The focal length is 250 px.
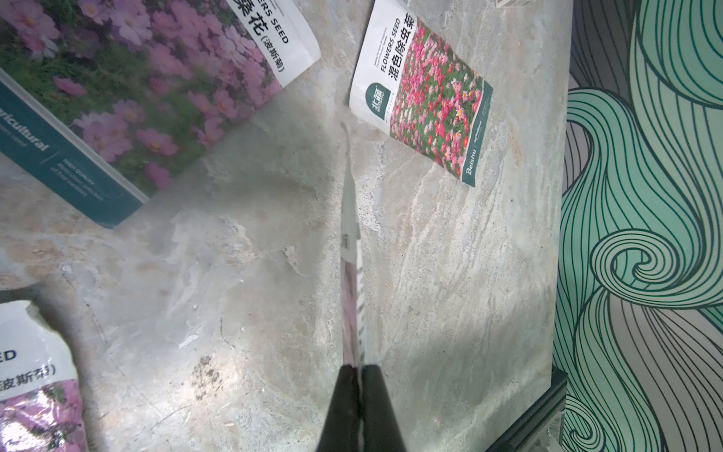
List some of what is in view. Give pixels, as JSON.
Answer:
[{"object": "wrinkled purple packet", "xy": [35, 384]}]

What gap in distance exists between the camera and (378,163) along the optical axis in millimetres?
222

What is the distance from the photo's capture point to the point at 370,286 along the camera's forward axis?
0.752 feet

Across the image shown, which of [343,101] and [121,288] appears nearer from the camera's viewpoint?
[121,288]

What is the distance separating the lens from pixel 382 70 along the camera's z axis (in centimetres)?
21.2

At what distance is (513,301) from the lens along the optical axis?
0.369 metres

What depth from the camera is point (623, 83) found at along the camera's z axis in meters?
0.384

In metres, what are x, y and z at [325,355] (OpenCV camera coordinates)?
(-0.026, 0.098, 0.212)

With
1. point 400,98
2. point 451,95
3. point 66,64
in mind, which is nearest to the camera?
point 66,64

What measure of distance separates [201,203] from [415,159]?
0.599 feet

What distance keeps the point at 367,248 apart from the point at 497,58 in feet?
0.860

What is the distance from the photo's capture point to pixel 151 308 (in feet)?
0.488

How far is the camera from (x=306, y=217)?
193 millimetres

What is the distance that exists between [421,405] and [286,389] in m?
0.169

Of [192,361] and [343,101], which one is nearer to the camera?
[192,361]

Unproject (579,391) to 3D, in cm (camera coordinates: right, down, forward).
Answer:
(43.5, 29.4, 49.1)

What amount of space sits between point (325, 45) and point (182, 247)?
0.163 m

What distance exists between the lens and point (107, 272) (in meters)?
0.137
